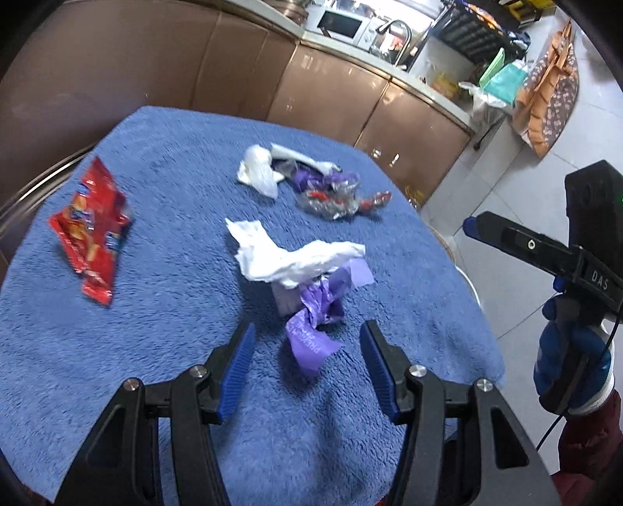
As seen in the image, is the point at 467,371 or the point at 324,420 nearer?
the point at 324,420

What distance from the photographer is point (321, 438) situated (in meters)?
0.132

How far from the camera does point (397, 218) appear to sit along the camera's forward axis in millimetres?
393

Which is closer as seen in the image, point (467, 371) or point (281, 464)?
point (281, 464)

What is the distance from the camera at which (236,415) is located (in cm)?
12.5

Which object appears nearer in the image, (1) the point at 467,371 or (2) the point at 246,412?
(2) the point at 246,412

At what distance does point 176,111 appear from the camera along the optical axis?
376mm

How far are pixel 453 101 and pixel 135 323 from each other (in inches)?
67.73

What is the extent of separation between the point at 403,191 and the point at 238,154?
3.207ft

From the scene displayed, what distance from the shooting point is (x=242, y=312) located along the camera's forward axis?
0.583ft

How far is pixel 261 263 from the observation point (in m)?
0.131

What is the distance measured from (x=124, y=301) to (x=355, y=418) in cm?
19.5

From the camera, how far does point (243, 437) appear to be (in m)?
0.116

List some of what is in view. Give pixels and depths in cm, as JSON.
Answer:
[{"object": "white tissue", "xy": [288, 257], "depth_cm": 14.9}, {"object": "purple wrapper", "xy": [312, 331], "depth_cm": 14.3}]

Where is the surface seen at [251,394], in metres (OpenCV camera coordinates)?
(-0.037, 0.087, 0.138)

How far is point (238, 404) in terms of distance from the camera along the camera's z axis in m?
0.130

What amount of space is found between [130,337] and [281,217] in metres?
0.199

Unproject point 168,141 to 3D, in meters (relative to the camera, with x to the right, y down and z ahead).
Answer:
(-0.219, -0.189, 0.292)
